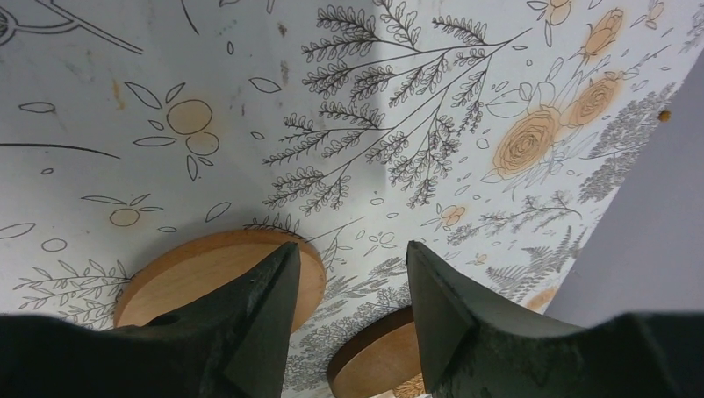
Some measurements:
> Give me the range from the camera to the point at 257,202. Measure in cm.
~14.4 centimetres
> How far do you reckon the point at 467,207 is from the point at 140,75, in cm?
~16.4 centimetres
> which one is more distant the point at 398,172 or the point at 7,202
the point at 398,172
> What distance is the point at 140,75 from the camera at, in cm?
~10.0 centimetres
